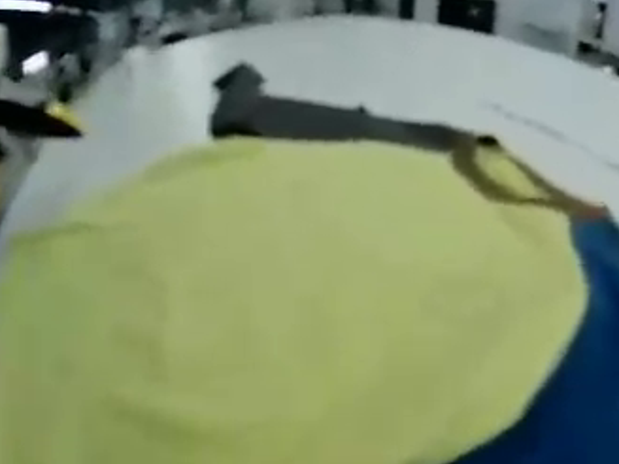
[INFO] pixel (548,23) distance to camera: 200.5 centimeters
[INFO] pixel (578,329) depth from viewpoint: 13.8 centimeters
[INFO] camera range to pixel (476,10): 220.0 centimeters
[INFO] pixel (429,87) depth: 49.4 centimeters
